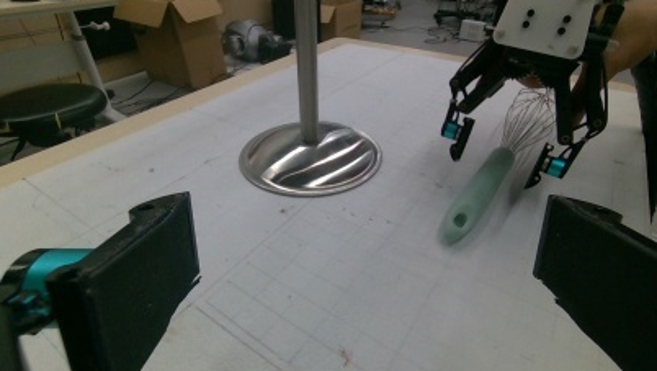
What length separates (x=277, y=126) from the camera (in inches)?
17.05

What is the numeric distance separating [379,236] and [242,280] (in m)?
0.11

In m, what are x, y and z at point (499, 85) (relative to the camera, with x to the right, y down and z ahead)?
(0.142, -0.083, 0.293)

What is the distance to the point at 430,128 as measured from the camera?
1.396 ft

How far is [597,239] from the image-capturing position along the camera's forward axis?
69 millimetres

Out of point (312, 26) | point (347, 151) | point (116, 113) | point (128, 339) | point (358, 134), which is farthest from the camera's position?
point (116, 113)

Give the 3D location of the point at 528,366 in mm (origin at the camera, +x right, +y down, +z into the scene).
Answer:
(110, 99, 192)

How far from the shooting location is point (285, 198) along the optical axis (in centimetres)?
31.5

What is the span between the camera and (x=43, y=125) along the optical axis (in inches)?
36.88

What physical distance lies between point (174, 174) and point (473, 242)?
27.9cm

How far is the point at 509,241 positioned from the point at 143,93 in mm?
2237

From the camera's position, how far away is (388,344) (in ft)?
0.67

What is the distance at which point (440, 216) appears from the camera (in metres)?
0.29

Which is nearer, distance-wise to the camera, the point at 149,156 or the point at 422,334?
the point at 422,334

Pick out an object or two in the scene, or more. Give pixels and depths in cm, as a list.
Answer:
- whisk [481, 188]: 28.8 cm

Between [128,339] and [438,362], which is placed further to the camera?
[438,362]

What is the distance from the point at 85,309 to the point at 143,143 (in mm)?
393

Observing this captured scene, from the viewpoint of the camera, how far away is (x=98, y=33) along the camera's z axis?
2.02 metres
